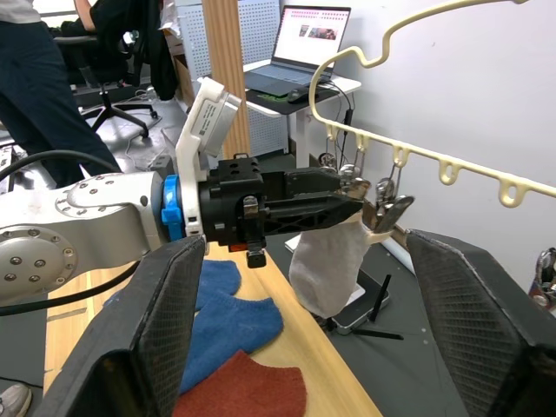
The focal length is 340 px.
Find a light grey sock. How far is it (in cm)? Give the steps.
Location: (328, 254)
Opposite edges: (295, 250), (357, 272)
Size in the image = √((357 - 295)² + (272 - 250)²) = 66 px
Actual size ≈ 6.5 cm
Distance = focal length × actual size / size in the image = 340 × 6.5 / 66 = 33.5 cm
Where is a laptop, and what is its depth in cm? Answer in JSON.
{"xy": [311, 30], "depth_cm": 129.5}
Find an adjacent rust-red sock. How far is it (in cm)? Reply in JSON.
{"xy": [246, 388], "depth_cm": 34.6}
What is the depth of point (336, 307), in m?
0.366
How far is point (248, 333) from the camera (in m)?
0.393
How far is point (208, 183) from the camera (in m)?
0.227
